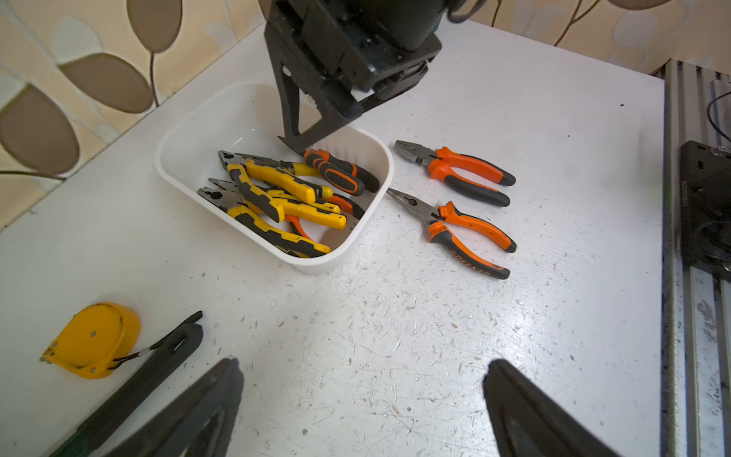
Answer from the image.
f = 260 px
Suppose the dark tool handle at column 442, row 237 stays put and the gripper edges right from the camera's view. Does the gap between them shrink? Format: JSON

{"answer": "yes"}

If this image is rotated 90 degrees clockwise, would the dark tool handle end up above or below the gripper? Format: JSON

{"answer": "below"}

